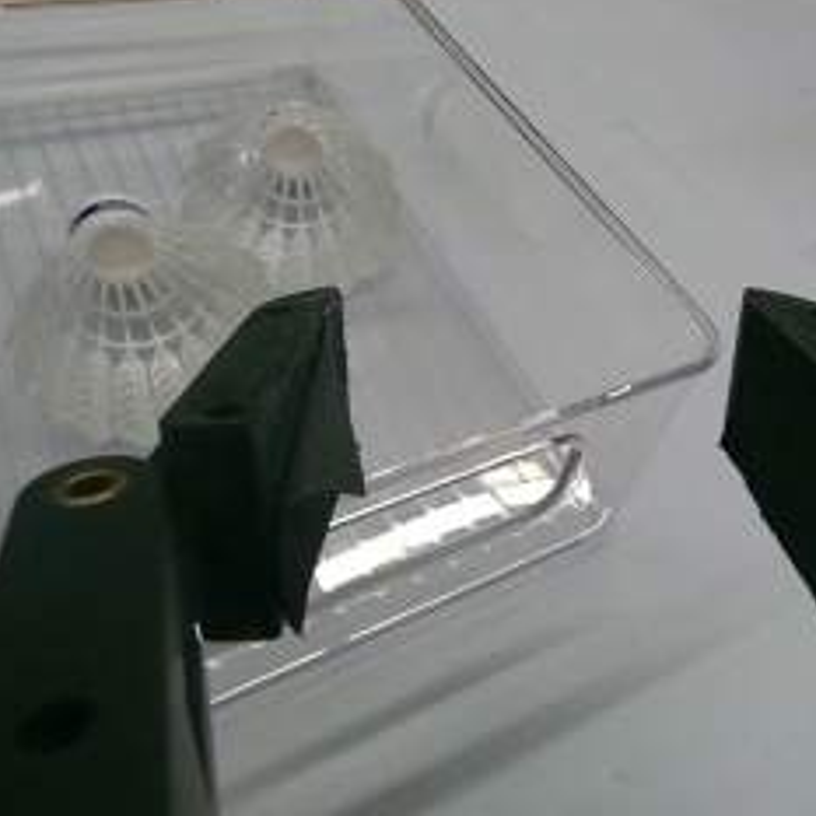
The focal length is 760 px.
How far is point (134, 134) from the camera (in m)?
0.289
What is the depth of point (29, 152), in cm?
27.3
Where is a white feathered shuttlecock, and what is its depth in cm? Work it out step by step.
Position in the image: (145, 292)
Edges: (48, 413), (198, 227)
Apparent size = sqrt((198 - 48)^2 + (413 - 227)^2) = 239 px
True size ≈ 7.0 cm
Depth = focal length * true size / apparent size = 760 * 7.0 / 239 = 22.3 cm
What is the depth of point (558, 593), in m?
0.201
